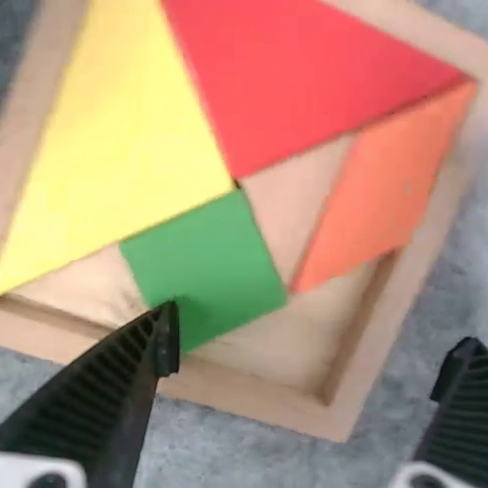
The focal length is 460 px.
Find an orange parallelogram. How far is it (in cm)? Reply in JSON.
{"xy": [382, 173], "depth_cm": 13.6}
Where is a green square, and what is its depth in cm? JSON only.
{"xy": [204, 268], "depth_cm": 13.6}
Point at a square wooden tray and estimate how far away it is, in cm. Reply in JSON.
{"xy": [14, 153], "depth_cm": 12.4}
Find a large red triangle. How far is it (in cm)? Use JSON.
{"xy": [301, 71], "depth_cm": 13.1}
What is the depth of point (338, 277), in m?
0.144
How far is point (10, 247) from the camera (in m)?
0.128
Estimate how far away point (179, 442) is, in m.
0.149
